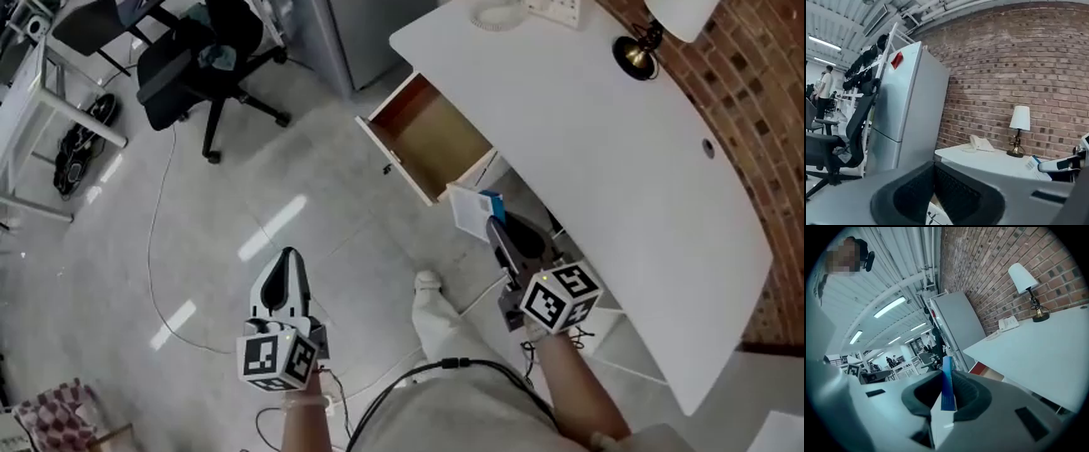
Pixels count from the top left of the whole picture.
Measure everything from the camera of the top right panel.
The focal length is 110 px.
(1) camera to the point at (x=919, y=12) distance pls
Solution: 1.316 m
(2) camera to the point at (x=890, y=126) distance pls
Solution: 0.800 m
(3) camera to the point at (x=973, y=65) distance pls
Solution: 1.187 m
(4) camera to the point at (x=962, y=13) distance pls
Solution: 1.370 m
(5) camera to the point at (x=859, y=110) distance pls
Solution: 0.794 m
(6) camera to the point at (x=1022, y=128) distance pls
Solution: 0.738 m
